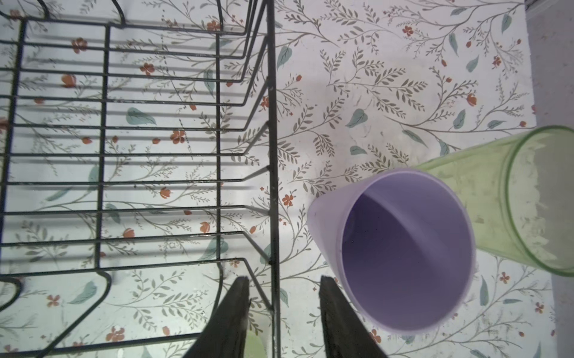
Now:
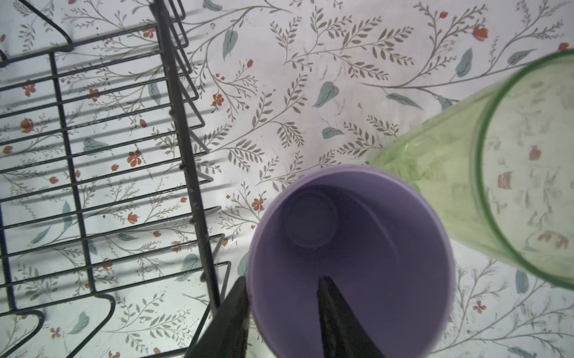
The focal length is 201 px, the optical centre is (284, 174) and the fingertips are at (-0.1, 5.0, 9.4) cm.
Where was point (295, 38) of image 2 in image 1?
[338, 68]
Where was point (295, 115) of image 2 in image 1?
[330, 129]
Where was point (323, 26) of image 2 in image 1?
[362, 64]
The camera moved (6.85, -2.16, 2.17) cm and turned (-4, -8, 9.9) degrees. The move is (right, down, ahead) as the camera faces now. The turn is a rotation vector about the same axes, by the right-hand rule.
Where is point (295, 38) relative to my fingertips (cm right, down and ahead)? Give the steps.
In image 1: (338, 68)
Lens distortion: small
With the camera's turn undone = (338, 68) rotated by (4, 8, -9.9) degrees = (350, 33)
Parallax in x = 350 − 295 = 55 px
Pixels from centre = 350 − 284 = 66 px
Depth = (focal length × move right − pixels from centre × move ahead) ÷ parallax = (201 × 6.85 − 66 × 2.17) ÷ 55 = (1376.85 − 143.22) ÷ 55 = 1233.63 ÷ 55 = 22.4 cm
Right of the camera ≈ 1.2 cm
Down from the camera ≈ -14.2 cm
Offset = (right, down, depth) − fingertips = (1.2, -14.2, 22.4) − (-0.1, 5.0, 9.4) = (1.3, -19.2, 13.0) cm
Between the fingers? no
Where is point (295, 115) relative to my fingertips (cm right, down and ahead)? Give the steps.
In image 1: (330, 129)
Lens distortion: small
With the camera's turn undone = (330, 129) rotated by (4, 8, -9.9) degrees = (351, 102)
Parallax in x = 351 − 295 = 56 px
Pixels from centre = 351 − 284 = 67 px
Depth = (focal length × move right − pixels from centre × move ahead) ÷ parallax = (201 × 6.85 − 67 × 2.17) ÷ 56 = (1376.85 − 145.39) ÷ 56 = 1231.46 ÷ 56 = 22.0 cm
Right of the camera ≈ 1.2 cm
Down from the camera ≈ -6.1 cm
Offset = (right, down, depth) − fingertips = (1.2, -6.1, 22.0) − (-0.1, 5.0, 9.4) = (1.3, -11.1, 12.6) cm
Between the fingers? no
